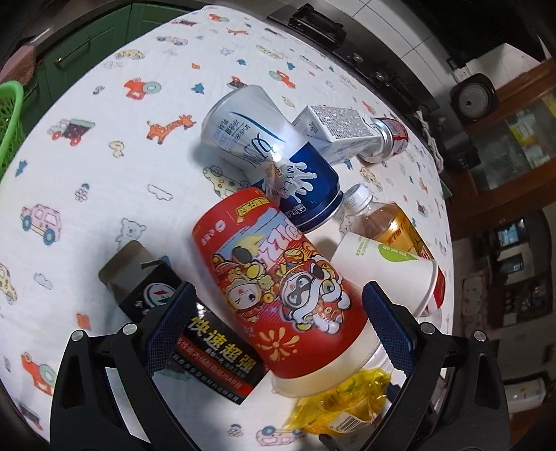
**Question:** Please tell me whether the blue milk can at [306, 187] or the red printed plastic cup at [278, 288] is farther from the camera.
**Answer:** That would be the blue milk can.

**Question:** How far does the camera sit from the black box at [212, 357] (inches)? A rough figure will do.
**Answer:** It's roughly 4 in from the lens.

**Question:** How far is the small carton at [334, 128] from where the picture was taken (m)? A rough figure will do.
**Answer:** Estimated at 0.17 m.

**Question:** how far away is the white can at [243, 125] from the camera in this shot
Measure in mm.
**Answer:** Estimated at 119 mm.

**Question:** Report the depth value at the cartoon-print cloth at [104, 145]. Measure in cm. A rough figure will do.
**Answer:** The depth is 13 cm.

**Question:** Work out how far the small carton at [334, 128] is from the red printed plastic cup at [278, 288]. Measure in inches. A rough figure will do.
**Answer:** That's roughly 6 in.

